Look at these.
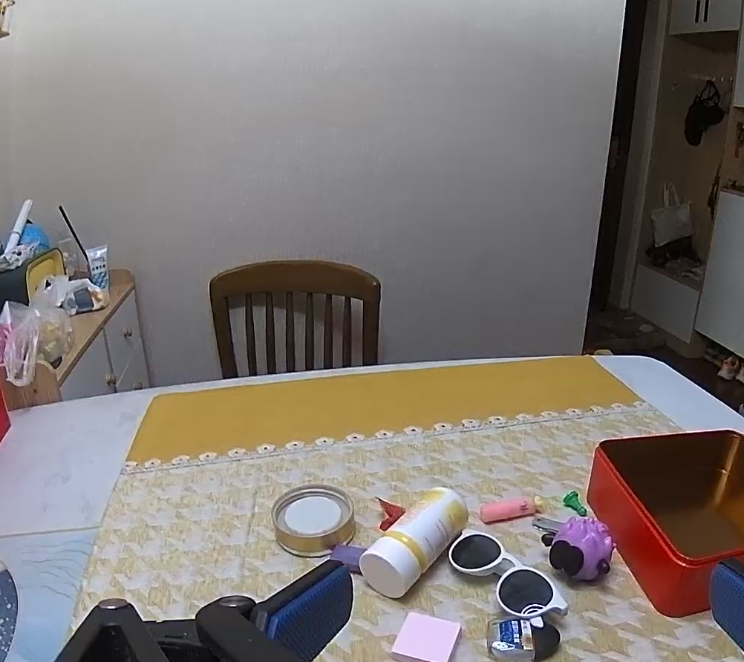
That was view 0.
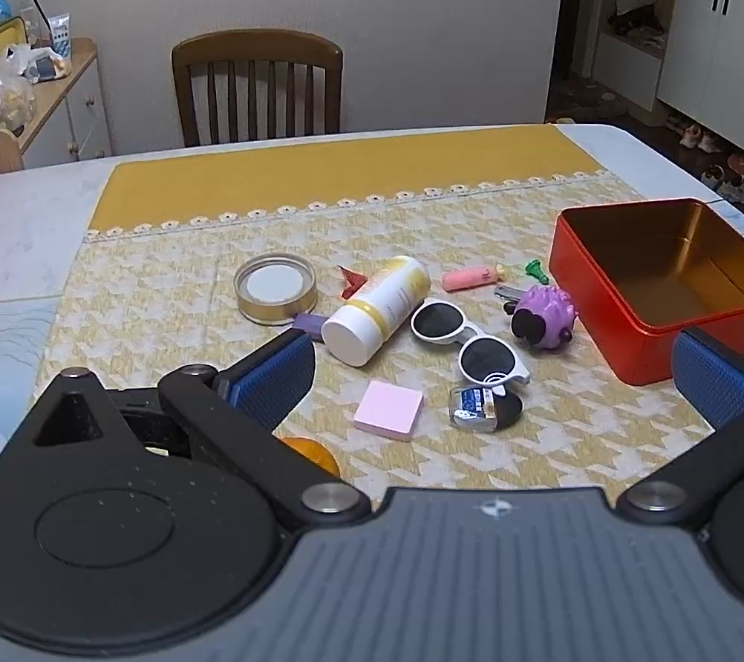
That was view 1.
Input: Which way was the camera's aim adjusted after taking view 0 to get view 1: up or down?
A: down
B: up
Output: A: down
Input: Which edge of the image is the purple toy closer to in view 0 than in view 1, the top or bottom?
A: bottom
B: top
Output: A: bottom
